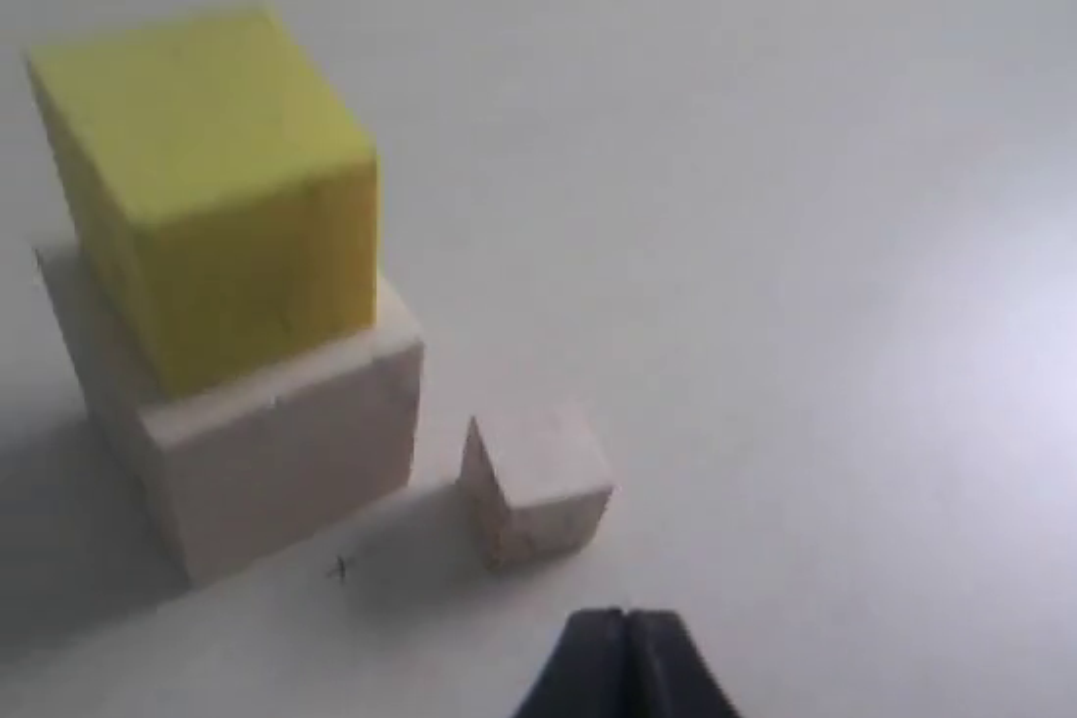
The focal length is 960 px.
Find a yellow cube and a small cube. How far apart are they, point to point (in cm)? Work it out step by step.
Yellow cube: at (220, 175), depth ≈ 22.3 cm
Small cube: at (538, 487), depth ≈ 32.2 cm
Offset in the image plane ≈ 10.1 cm
Depth offset = 32.2 - 22.3 = 9.9 cm
Straight-line distance = sqrt(offset in the image plane^2 + depth offset^2) = sqrt(10.1^2 + 9.9^2) = 14.1 cm
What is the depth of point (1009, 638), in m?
0.385
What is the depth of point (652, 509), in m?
0.377
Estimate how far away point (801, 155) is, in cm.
53.0
